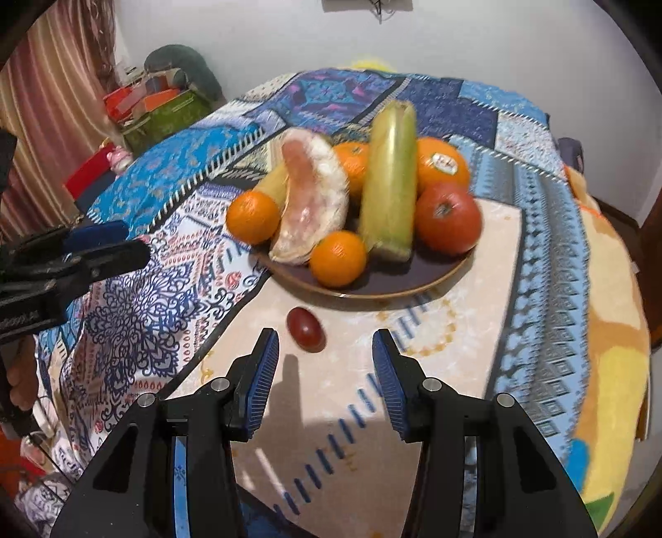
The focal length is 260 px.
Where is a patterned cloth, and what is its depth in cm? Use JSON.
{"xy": [134, 337], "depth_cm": 15.4}
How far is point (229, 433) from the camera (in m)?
0.06
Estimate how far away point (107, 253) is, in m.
0.10
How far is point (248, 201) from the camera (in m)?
0.16
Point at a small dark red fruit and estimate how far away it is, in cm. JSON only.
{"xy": [306, 331], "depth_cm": 14.0}
